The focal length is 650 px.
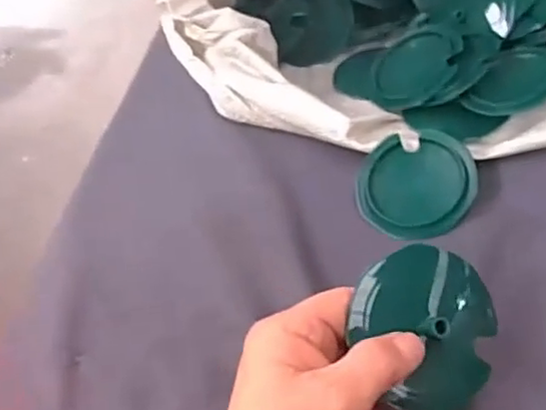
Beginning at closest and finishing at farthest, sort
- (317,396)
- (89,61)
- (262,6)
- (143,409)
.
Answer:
(317,396) → (143,409) → (262,6) → (89,61)

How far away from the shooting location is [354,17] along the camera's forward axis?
541mm

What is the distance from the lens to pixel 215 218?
428 millimetres

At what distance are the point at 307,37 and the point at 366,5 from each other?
56 mm

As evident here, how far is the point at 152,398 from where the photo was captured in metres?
0.347

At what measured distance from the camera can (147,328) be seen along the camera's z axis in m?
0.372

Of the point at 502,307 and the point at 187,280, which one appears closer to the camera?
the point at 502,307

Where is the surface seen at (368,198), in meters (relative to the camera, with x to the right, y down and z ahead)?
(0.062, -0.004, 0.418)

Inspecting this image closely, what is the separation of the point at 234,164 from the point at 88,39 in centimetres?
122.1

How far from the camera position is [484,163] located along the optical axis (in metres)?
0.426

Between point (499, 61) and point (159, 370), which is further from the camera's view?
point (499, 61)

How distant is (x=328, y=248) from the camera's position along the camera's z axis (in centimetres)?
40.1

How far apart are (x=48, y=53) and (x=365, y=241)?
1.338m

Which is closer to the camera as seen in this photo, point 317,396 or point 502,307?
point 317,396

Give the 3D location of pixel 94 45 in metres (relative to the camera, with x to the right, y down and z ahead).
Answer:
(-0.399, -0.360, 1.570)

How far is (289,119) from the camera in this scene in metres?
0.461

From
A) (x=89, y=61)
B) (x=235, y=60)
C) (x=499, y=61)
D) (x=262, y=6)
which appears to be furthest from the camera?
(x=89, y=61)

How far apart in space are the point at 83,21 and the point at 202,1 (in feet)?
3.822

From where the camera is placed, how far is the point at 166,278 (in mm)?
396

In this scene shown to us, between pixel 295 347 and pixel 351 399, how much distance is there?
1.33 inches

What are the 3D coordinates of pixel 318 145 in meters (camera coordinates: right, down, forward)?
(0.032, -0.041, 0.455)

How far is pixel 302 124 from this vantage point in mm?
456

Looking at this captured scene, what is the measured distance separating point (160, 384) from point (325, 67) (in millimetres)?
295
